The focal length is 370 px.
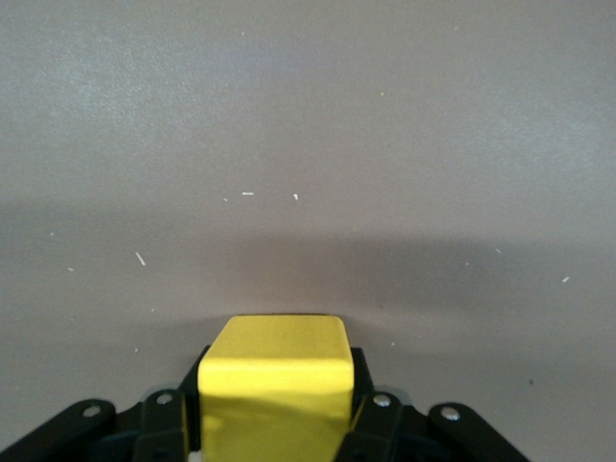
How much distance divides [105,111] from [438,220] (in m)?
0.148

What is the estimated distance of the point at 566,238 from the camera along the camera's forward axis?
0.555ft

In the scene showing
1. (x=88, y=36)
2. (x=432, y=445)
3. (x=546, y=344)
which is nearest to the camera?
(x=432, y=445)

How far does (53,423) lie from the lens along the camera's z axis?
4.04 inches

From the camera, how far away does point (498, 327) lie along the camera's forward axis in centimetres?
17.4

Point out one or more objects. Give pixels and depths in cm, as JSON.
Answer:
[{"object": "block", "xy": [274, 375], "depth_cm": 11.8}]

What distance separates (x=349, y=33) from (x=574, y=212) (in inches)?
5.01

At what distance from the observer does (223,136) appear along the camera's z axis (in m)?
0.155

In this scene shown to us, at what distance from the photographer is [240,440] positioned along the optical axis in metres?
0.118

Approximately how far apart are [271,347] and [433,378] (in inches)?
3.55

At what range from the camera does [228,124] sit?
154 millimetres

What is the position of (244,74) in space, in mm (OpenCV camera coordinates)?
(-27, -65, 152)

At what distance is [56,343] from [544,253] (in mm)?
224

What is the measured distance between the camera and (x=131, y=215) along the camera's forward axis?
0.517 ft

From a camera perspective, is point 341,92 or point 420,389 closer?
point 341,92

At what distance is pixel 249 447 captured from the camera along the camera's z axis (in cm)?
11.9

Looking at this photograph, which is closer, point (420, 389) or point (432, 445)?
point (432, 445)

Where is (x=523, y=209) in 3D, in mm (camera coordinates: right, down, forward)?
(95, -10, 166)
